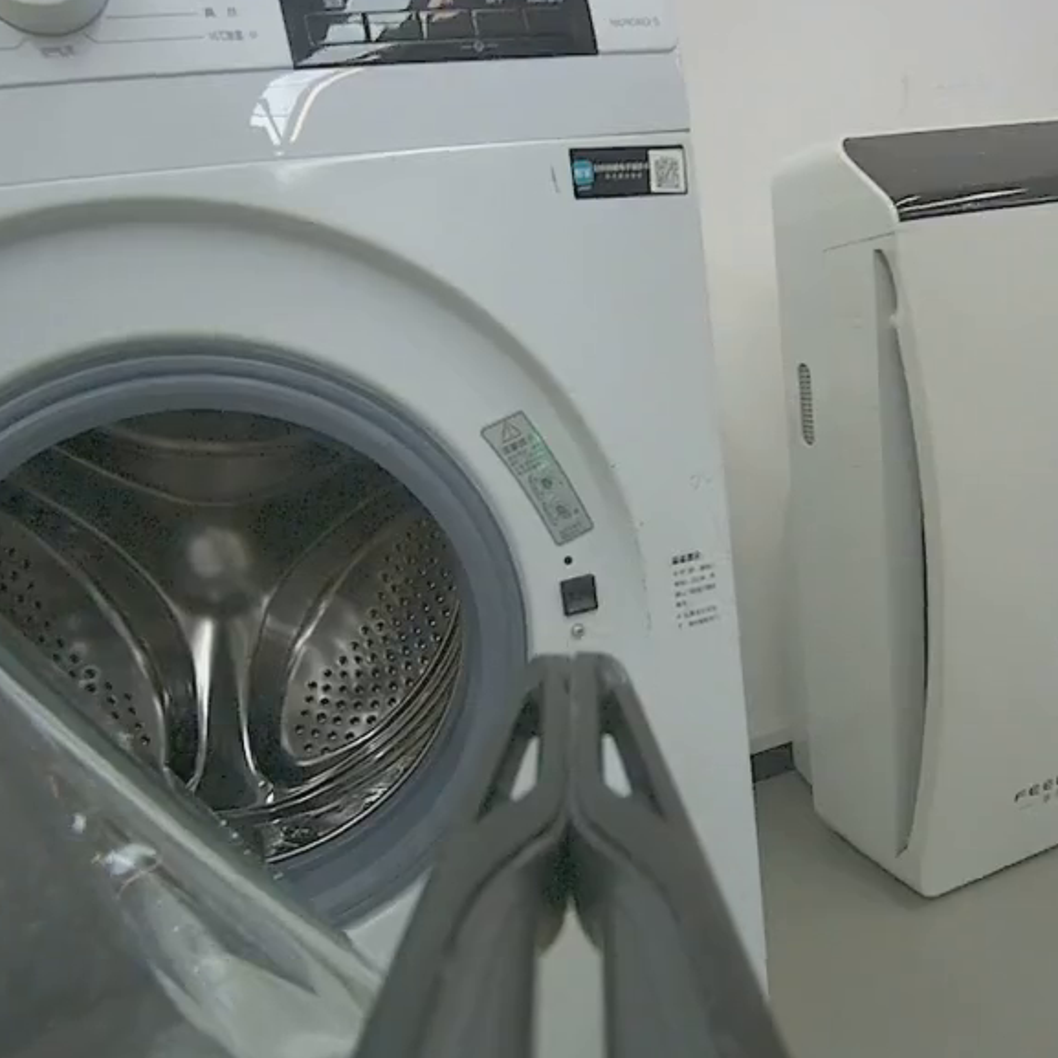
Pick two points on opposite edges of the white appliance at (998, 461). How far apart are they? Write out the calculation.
True span ≈ 73.4 cm
Opposite edges: (985, 128), (1015, 861)
Span in pixels = sqrt((1015 - 985)^2 + (861 - 128)^2) = 734 px
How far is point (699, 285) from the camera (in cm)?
49.4
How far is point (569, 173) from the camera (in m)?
0.459
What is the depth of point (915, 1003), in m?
0.827
